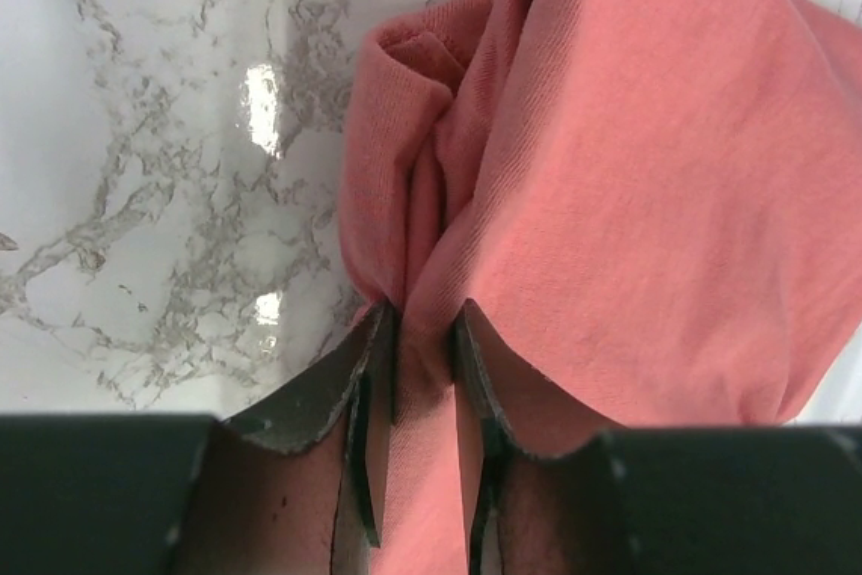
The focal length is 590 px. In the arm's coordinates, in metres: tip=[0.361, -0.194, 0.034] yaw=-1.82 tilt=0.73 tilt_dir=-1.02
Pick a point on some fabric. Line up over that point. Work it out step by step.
Fabric: at (636, 151)
Spot straight below the gripper: (421, 311)
Error right in the image ≈ 0.073 m
Error up in the image ≈ 0.032 m
Image right, in the arm's axes = (cos(yaw), sin(yaw)) = (cos(-1.82), sin(-1.82)) = (-0.247, -0.969)
Image up, in the arm's axes = (-sin(yaw), cos(yaw)) = (0.969, -0.247)
Move = error right * image right + error up * image up = 0.073 * (-0.247, -0.969) + 0.032 * (0.969, -0.247) = (0.013, -0.079) m
New position = tip + move = (0.361, -0.194) + (0.013, -0.079) = (0.374, -0.273) m
Length of the move = sqrt(0.013^2 + (-0.079)^2) = 0.080 m
Lined up already (within 0.02 m)? 0.080 >= 0.02, so no
